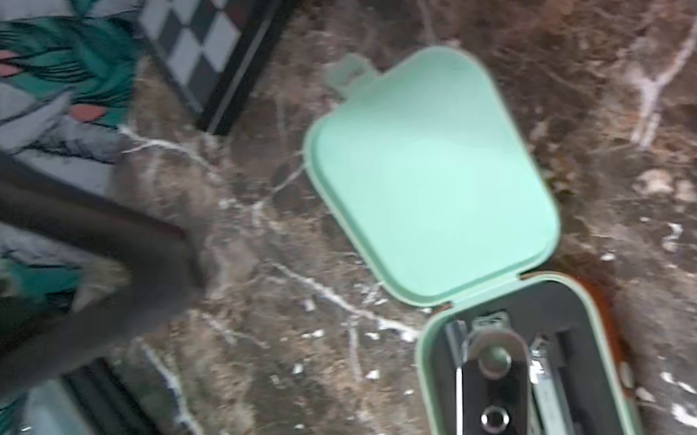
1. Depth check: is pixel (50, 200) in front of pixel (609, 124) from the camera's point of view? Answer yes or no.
yes
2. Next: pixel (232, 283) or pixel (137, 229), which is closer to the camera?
pixel (137, 229)
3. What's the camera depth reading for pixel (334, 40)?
37.4cm
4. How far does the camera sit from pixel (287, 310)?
38.4cm
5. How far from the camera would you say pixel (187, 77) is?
44.1cm
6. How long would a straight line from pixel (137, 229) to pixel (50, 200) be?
1.7cm
